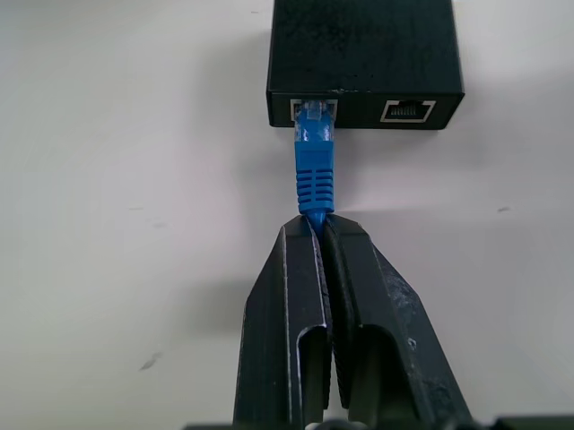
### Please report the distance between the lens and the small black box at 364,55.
Approx. 4.0 in

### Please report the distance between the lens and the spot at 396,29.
Approx. 4.0 in

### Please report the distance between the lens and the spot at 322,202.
Approx. 3.7 in

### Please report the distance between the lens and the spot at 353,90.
Approx. 3.9 in

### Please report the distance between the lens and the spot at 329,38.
Approx. 4.0 in

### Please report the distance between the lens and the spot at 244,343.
Approx. 2.4 in

